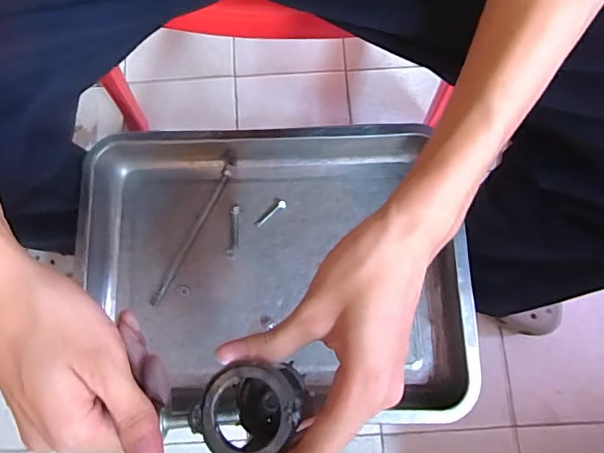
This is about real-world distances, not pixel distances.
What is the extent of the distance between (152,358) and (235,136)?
286 millimetres

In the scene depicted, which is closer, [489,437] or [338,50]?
[489,437]

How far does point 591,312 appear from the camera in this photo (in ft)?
2.561

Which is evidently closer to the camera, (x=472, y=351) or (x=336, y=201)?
(x=472, y=351)

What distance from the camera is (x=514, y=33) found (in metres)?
0.240

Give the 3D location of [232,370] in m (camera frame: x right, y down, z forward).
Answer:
(-0.035, 0.072, 0.238)

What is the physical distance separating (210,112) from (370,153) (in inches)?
15.72

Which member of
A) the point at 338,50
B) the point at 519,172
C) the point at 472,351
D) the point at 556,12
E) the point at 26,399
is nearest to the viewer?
the point at 26,399

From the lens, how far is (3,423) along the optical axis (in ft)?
2.381

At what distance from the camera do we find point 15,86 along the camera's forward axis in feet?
1.070

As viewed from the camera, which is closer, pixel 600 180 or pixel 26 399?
pixel 26 399

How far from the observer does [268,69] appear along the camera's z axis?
839 mm

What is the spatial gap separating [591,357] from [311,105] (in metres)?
0.611

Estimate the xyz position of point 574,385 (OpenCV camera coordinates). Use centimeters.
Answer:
(42.0, 24.4, 75.2)

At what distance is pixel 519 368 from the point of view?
2.429ft

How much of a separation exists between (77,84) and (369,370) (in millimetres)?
323

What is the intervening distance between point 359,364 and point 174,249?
33.9cm

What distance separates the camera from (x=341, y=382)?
0.226 meters

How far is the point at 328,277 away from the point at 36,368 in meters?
0.142

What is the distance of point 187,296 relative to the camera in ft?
1.650

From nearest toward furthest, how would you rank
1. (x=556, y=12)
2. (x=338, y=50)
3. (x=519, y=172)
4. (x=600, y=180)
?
(x=556, y=12)
(x=600, y=180)
(x=519, y=172)
(x=338, y=50)

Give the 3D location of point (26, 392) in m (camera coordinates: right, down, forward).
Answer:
(-0.127, 0.076, 0.214)

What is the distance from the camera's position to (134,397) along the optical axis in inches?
9.02
